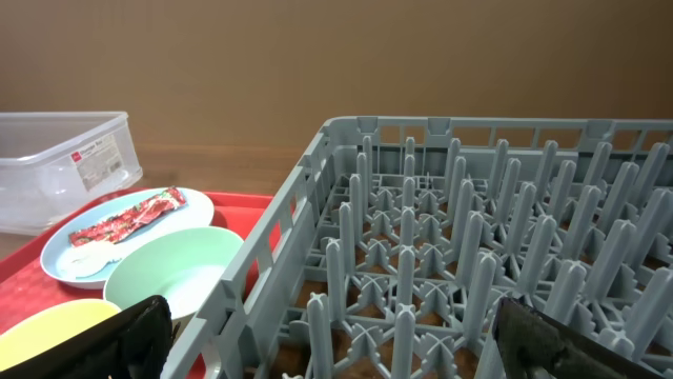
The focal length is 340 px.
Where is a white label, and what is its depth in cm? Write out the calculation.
Pixel: (97, 158)
Opposite edges: (79, 172), (118, 152)
Apparent size = √((118 − 79)² + (172 − 152)²) = 44 px
Physical size ≈ 6.3 cm
Depth = focal length × physical size / apparent size = 340 × 6.3 / 44 = 48.7 cm
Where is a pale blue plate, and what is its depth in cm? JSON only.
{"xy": [192, 216], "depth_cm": 43.9}
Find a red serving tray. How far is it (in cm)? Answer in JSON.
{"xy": [32, 293], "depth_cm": 34.2}
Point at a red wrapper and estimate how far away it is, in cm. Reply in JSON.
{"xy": [113, 230], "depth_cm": 41.1}
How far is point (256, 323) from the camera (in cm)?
23.7
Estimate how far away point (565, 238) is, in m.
0.334
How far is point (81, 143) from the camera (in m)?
0.454
